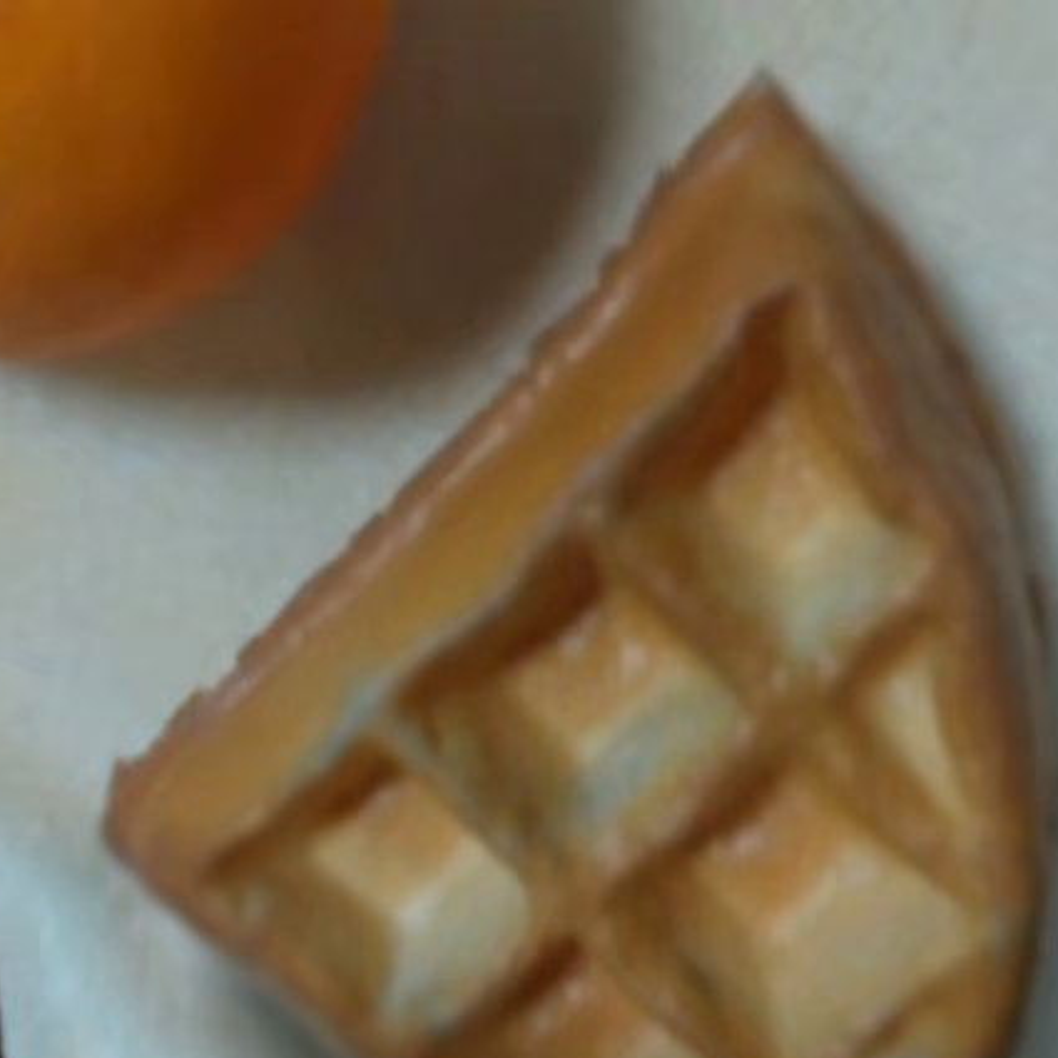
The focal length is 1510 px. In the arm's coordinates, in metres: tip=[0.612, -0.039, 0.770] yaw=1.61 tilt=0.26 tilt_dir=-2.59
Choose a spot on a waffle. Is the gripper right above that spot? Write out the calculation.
Waffle: at (668, 797)
Spot straight below the gripper: (554, 976)
Gap right in the image ≈ 0.009 m
Gap up in the image ≈ 0.017 m
Image right, in the arm's axes = (cos(yaw), sin(yaw)) = (cos(1.61), sin(1.61)) = (-0.039, 0.999)
Image up, in the arm's axes = (-sin(yaw), cos(yaw)) = (-0.999, -0.039)
Move = gap right · image right + gap up · image up = 0.009 · (-0.039, 0.999) + 0.017 · (-0.999, -0.039) = (-0.017, 0.008) m
Target = tip + move = (0.612, -0.039) + (-0.017, 0.008) = (0.595, -0.031) m
Length of the move = √((-0.017)² + 0.008²) = 0.019 m
Lined up (within 0.02 m)? 0.019 < 0.02, so yes
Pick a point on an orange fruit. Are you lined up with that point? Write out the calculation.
Orange fruit: at (21, 150)
Spot straight below the gripper: (554, 976)
Gap right in the image ≈ -0.034 m
Gap up in the image ≈ 0.061 m
Image right, in the arm's axes = (cos(yaw), sin(yaw)) = (cos(1.61), sin(1.61)) = (-0.039, 0.999)
Image up, in the arm's axes = (-sin(yaw), cos(yaw)) = (-0.999, -0.039)
Move = gap right · image right + gap up · image up = -0.034 · (-0.039, 0.999) + 0.061 · (-0.999, -0.039) = (-0.060, -0.036) m
Target = tip + move = (0.612, -0.039) + (-0.060, -0.036) = (0.552, -0.075) m
Length of the move = √((-0.060)² + (-0.036)²) = 0.070 m
Lined up (within 0.02 m)? 0.070 ≥ 0.02, so no
